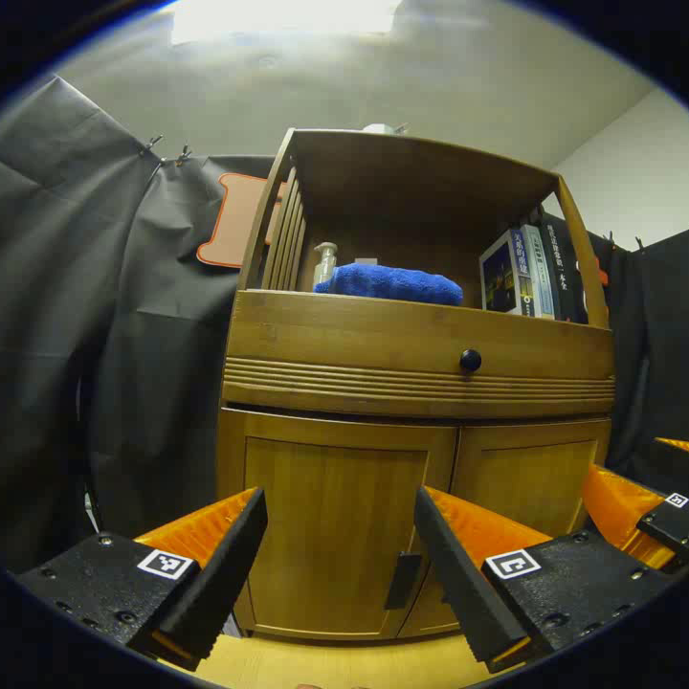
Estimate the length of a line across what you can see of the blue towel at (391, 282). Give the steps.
True size ≈ 17.3 cm
Endpoints: (333, 277), (462, 290)
Size in pixels = √((462 − 333)² + (290 − 277)²) = 130 px
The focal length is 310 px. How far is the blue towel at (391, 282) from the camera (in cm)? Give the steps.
Depth = focal length × true size ÷ size in pixels = 310 × 17.3 ÷ 130 = 41.3 cm
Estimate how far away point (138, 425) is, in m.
0.549
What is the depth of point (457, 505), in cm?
11.7
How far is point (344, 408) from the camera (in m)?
0.313
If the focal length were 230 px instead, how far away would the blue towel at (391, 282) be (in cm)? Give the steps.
Depth = focal length × true size ÷ size in pixels = 230 × 17.3 ÷ 130 = 30.6 cm
